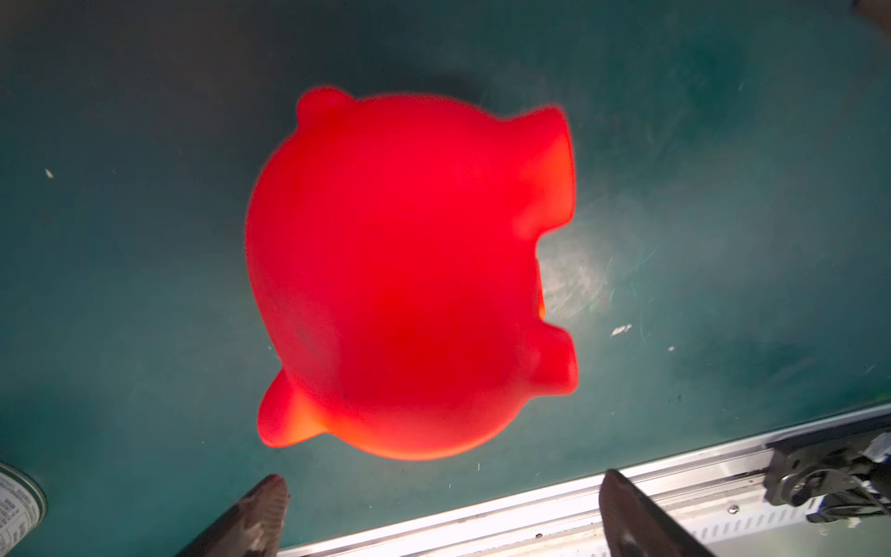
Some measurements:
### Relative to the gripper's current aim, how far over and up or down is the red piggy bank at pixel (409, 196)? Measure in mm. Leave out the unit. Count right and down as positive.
-8, -72

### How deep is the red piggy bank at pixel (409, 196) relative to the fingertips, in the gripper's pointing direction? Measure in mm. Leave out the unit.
16

